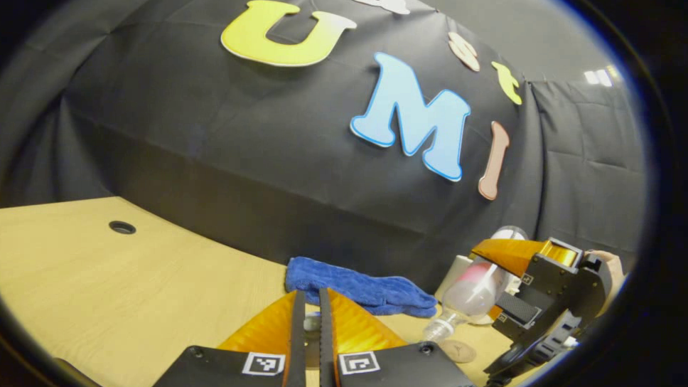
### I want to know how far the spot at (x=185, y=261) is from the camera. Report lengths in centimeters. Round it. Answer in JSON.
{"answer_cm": 31}

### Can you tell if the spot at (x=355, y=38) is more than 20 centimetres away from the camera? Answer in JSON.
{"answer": true}

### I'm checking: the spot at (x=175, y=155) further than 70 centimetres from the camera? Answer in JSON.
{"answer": false}

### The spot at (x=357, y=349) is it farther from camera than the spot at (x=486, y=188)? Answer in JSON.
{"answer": false}

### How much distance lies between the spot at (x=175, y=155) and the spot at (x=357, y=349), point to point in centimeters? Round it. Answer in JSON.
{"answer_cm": 55}

